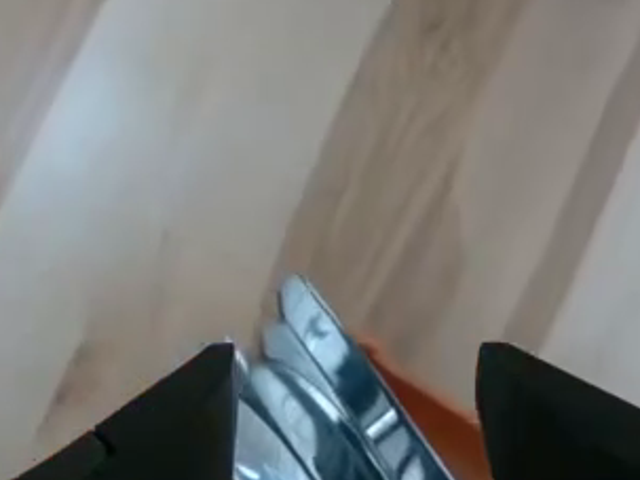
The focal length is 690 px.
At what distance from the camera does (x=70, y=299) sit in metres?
0.23

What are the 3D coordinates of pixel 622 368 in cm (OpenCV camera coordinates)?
(11.3, 4.9, 25.9)

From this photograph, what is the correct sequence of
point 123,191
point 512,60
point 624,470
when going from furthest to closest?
point 512,60
point 123,191
point 624,470

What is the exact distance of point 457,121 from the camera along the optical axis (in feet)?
0.82

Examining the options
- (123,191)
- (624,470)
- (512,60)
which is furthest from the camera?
(512,60)

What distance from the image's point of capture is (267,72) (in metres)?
0.24

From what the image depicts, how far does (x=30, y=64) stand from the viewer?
0.744ft

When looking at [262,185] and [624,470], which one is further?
[262,185]

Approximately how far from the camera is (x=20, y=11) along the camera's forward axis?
0.743 feet

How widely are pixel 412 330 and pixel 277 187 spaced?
70mm

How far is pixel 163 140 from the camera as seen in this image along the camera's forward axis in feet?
0.77

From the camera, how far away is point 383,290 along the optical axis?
0.804ft

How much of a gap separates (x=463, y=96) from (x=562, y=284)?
78 mm

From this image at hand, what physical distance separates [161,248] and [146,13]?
8.0 cm

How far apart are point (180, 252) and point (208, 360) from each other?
0.14m

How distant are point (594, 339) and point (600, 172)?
0.204 ft

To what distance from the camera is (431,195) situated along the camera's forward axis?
24.8cm

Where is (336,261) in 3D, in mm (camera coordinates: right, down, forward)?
(6, 8, 242)

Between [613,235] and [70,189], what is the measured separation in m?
0.20

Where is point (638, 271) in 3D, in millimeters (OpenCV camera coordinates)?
(120, 12, 261)

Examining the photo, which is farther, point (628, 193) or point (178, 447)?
point (628, 193)

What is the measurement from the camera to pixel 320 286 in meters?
0.24

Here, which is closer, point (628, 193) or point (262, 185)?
point (262, 185)
